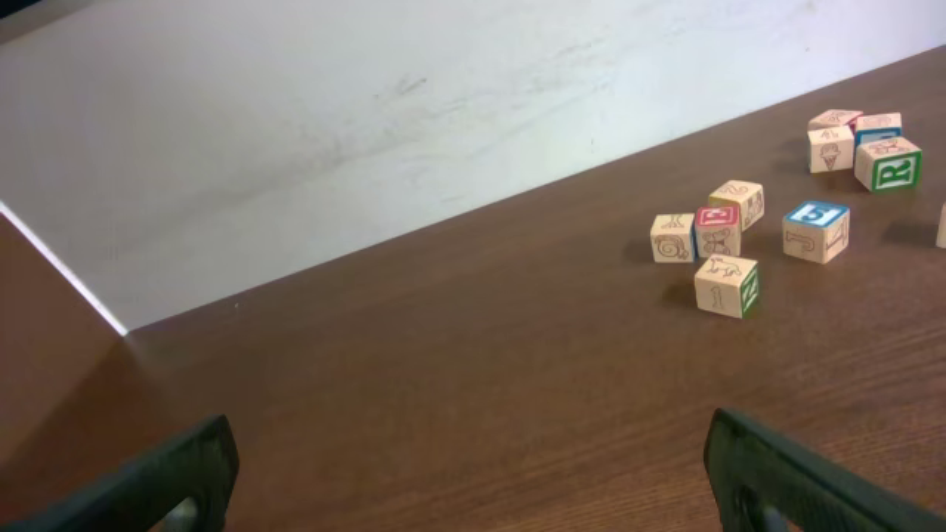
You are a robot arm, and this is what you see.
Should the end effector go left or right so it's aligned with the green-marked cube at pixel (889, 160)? Right
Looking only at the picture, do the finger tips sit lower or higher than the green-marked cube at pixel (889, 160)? Lower
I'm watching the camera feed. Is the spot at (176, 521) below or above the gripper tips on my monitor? Below
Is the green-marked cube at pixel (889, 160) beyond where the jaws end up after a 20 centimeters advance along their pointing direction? Yes
